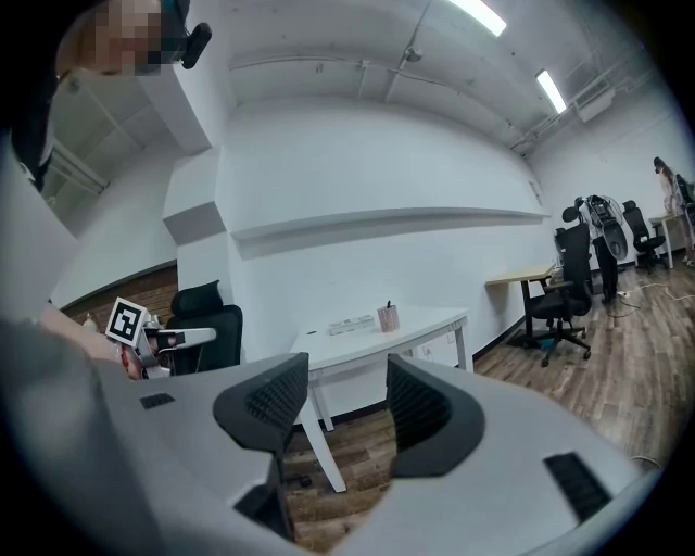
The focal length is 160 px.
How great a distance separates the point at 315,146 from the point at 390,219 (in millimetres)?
894

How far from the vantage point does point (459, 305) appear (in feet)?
4.450

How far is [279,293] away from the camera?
107.2cm

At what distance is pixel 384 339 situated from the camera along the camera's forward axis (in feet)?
1.890

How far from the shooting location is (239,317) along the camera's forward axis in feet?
2.332

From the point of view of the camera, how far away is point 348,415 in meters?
1.020

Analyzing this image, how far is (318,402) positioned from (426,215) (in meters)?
1.801

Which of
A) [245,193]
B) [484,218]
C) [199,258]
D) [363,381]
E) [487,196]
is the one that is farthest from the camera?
[484,218]

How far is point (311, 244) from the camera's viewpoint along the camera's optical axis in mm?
1172

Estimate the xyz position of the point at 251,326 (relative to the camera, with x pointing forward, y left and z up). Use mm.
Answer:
(984, 655, -350)

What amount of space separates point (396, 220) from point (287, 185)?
0.925 metres

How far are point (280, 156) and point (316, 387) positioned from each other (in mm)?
1734

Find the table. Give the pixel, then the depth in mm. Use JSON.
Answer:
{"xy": [369, 337], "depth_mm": 656}

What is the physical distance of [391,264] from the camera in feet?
4.174

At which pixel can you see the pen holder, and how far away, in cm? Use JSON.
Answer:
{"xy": [388, 318], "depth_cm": 66.7}

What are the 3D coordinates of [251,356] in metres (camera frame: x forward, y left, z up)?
(0.868, 0.602, -0.511)

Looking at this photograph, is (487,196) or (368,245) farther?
(487,196)

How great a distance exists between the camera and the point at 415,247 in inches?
53.08

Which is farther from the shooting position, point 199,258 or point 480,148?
point 480,148
